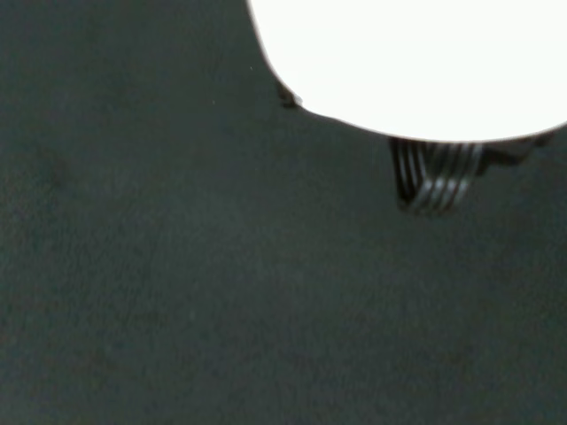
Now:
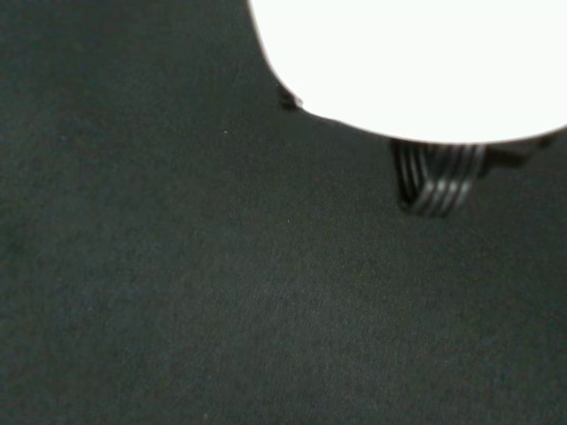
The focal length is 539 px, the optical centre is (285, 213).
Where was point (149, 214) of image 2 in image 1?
[157, 161]
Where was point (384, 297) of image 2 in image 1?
[327, 226]
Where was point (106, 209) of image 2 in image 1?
[126, 157]
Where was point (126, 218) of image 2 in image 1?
[140, 163]
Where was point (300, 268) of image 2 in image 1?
[266, 203]
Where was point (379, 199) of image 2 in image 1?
[325, 153]
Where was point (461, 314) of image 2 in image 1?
[382, 239]
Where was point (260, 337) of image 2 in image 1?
[234, 255]
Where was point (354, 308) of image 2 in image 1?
[304, 234]
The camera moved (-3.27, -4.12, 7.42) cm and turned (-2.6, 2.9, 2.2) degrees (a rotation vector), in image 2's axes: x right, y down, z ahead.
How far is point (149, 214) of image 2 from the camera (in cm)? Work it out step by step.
Same point in image 1: (157, 161)
Lens distortion: small
Corrected for the turn = (157, 161) rotated by (2.6, -2.9, -2.2) degrees = (125, 141)
Shift in y = 141 - 214 = -73 px
Pixels from centre = 141 - 213 = -72 px
Depth = (focal length * move down - pixels from centre * move ahead) / shift = (539 * (-4.12) - (-72) * 7.42) / (-73) = (-2220.68 - (-534.24)) / (-73) = -1686.44 / (-73) = 23.1 cm
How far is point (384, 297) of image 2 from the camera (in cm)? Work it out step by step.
Same point in image 1: (327, 226)
Lens distortion: small
Corrected for the turn = (327, 226) rotated by (2.6, -2.9, -2.2) degrees = (300, 200)
Shift in y = 200 - 297 = -97 px
Pixels from centre = 200 - 213 = -13 px
Depth = (focal length * move down - pixels from centre * move ahead) / shift = (539 * (-4.12) - (-13) * 7.42) / (-97) = (-2220.68 - (-96.46)) / (-97) = -2124.22 / (-97) = 21.9 cm
